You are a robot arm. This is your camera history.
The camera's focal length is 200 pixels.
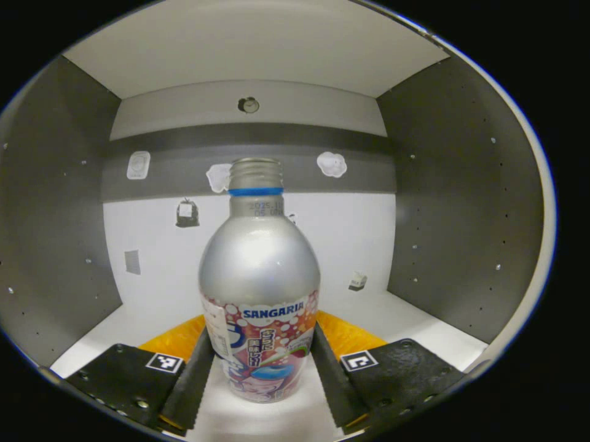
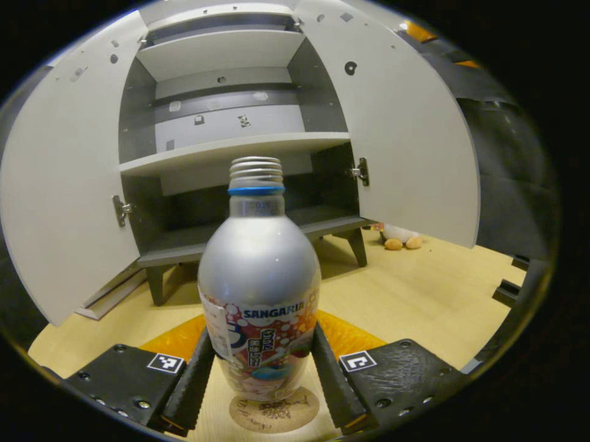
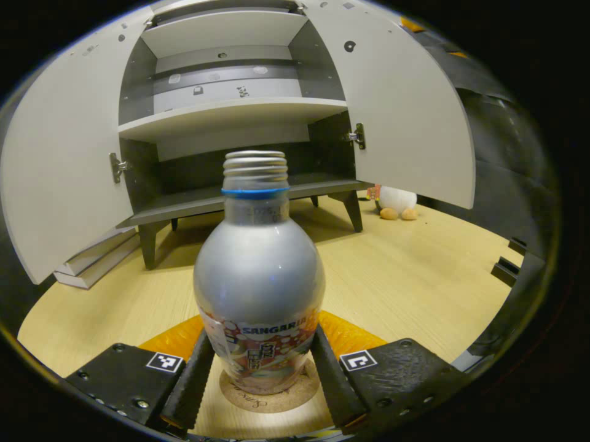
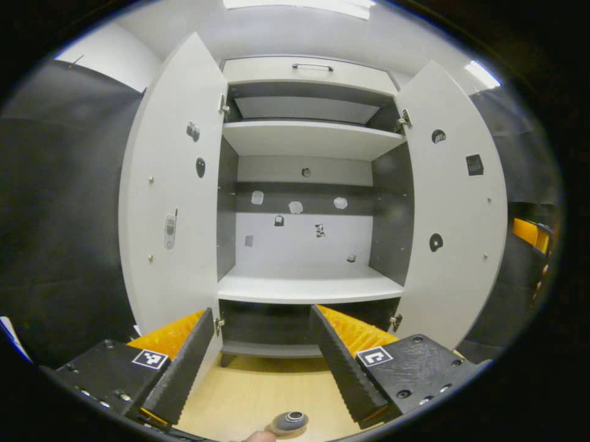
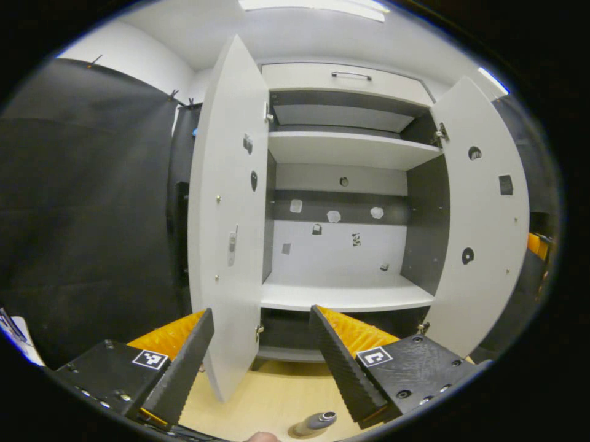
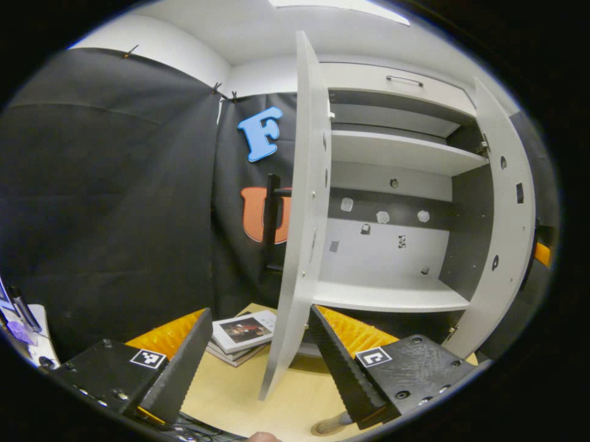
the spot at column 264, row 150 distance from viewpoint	94.1 cm
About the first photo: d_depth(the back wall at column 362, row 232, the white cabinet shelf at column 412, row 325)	9.3 cm
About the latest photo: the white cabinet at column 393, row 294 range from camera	44.7 cm
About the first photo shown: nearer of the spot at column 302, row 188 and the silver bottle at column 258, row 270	the silver bottle at column 258, row 270
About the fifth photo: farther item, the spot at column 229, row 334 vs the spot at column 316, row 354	the spot at column 316, row 354
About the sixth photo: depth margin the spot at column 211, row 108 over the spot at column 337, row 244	19.1 cm
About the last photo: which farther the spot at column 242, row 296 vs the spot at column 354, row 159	the spot at column 242, row 296
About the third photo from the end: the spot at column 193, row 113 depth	22.7 cm
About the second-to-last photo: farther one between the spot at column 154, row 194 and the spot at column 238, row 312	the spot at column 154, row 194
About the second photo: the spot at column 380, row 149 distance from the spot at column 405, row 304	27.7 cm
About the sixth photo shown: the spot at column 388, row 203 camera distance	60.2 cm
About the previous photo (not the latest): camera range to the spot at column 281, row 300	41.4 cm
